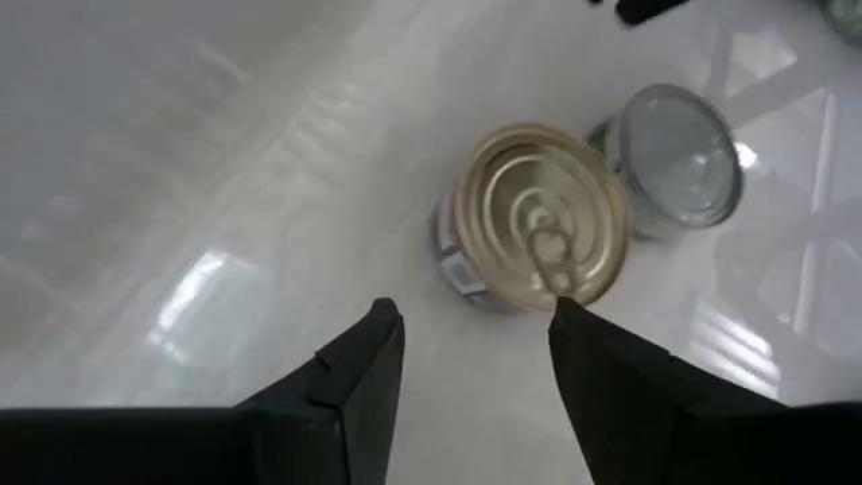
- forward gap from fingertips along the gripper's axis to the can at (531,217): 8.3 centimetres
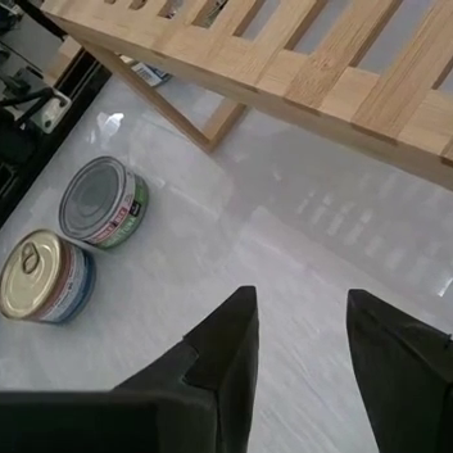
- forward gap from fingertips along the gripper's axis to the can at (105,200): 27.2 centimetres
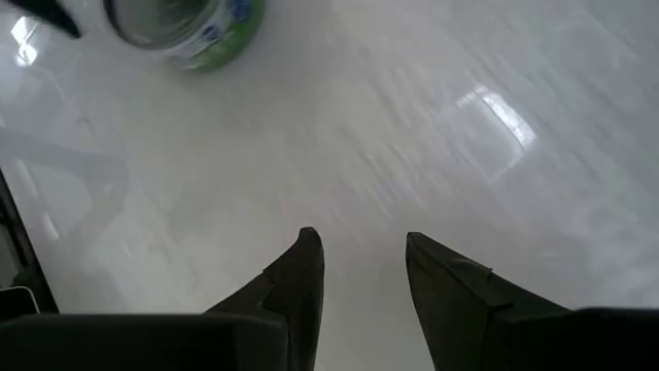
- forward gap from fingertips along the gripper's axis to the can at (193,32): 10.0 centimetres
